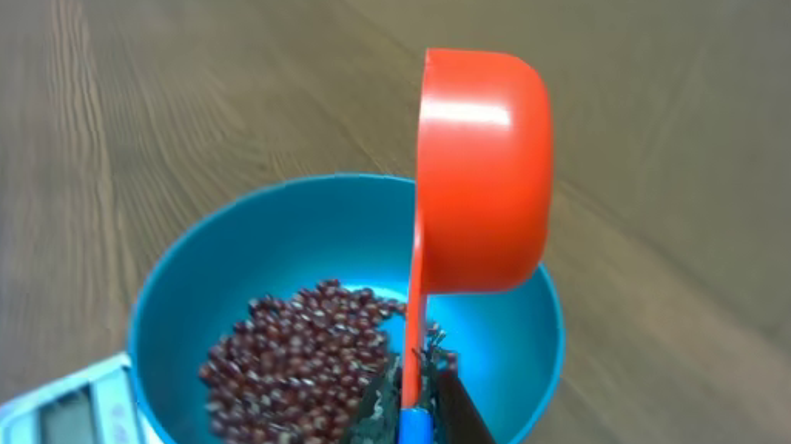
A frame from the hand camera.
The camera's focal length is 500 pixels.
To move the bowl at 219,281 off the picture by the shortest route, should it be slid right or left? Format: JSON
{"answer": "left"}
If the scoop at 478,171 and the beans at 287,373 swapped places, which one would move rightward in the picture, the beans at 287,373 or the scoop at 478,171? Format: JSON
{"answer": "the beans"}
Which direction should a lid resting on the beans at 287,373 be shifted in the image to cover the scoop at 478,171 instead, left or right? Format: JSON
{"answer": "right"}
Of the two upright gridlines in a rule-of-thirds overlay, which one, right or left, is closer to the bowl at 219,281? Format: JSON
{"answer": "left"}
